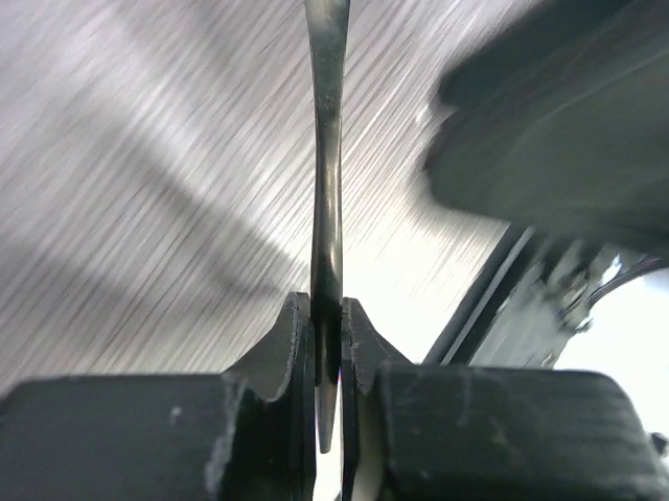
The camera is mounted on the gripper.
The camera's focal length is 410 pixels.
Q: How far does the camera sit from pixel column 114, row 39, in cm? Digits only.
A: 10.6
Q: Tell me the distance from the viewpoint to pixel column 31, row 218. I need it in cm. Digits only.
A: 10.7
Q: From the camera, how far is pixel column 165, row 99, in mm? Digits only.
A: 117
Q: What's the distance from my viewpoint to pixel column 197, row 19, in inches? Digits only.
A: 4.5
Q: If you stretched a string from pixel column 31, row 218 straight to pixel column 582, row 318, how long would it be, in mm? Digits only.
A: 346
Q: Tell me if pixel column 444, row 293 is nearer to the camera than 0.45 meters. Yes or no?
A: Yes
